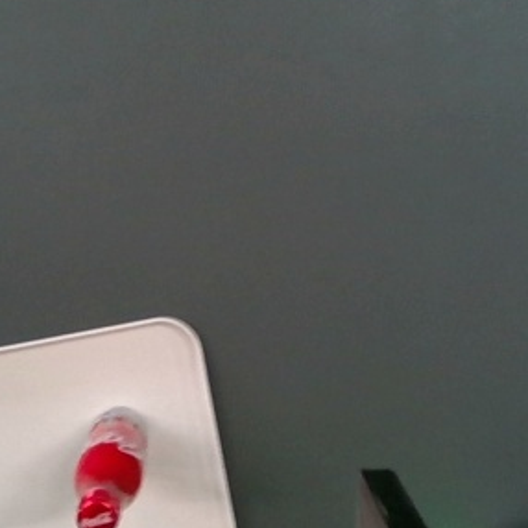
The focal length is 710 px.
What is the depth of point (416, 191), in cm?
63.8
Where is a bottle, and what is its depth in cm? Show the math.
Position in the image: (109, 473)
Endpoints: (75, 469), (141, 477)
Size in pixels = √((141 − 75)² + (477 − 469)²) = 66 px
True size ≈ 4.8 cm
Depth = focal length × true size ÷ size in pixels = 710 × 4.8 ÷ 66 = 51.6 cm
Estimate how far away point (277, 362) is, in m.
0.646
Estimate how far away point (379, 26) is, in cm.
62.5
